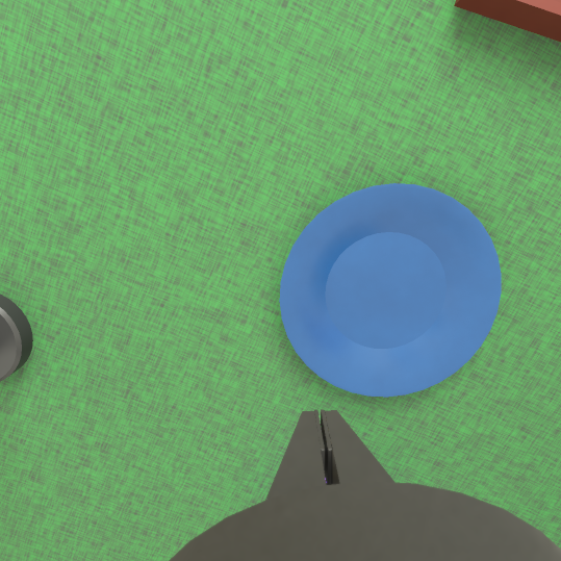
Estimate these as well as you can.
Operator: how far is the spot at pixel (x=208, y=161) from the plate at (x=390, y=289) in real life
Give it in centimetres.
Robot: Around 20.0 cm.
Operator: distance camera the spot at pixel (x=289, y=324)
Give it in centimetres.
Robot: It's roughly 35.6 cm from the lens.
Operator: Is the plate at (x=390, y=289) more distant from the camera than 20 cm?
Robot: yep
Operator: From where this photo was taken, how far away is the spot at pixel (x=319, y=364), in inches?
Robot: Roughly 14.5 in from the viewpoint.
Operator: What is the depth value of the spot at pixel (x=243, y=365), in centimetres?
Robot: It's about 38.5 cm away.
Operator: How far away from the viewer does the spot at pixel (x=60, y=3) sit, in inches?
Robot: Its depth is about 12.1 in.
